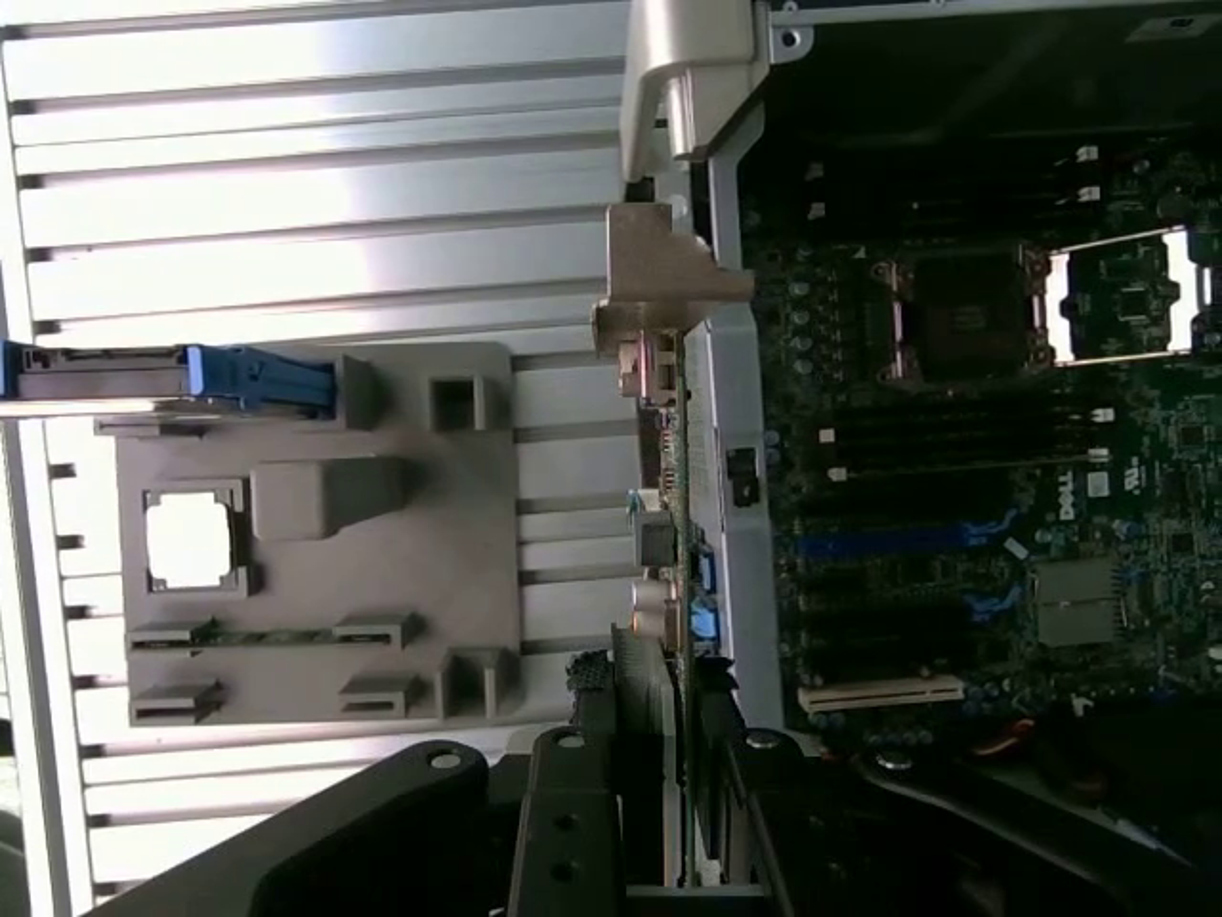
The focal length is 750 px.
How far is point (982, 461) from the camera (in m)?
0.401
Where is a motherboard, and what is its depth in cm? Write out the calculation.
Pixel: (995, 405)
Opposite edges: (981, 144), (992, 728)
Apparent size = √((992 - 981)² + (728 - 144)²) = 584 px
Physical size ≈ 31.2 cm
Distance = focal length · physical size / apparent size = 750 · 31.2 / 584 = 40.1 cm
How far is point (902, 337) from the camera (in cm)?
39.7
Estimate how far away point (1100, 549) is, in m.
0.407
